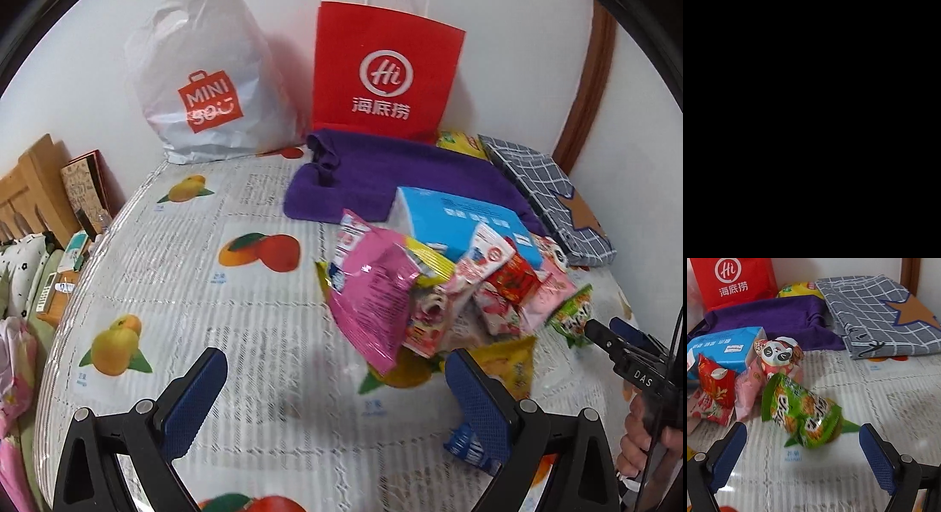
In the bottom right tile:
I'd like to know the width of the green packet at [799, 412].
45 millimeters
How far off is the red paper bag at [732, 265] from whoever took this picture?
325 millimeters
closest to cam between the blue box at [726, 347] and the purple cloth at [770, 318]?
The blue box
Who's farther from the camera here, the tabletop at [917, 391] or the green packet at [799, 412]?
The tabletop
